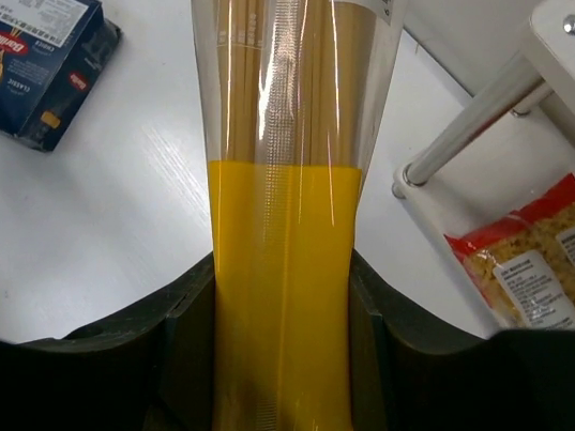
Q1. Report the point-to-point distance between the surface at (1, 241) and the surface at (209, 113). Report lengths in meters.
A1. 0.539 metres.

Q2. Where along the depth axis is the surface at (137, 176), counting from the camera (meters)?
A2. 0.554 metres.

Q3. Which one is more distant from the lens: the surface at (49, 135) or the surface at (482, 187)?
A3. The surface at (49, 135).

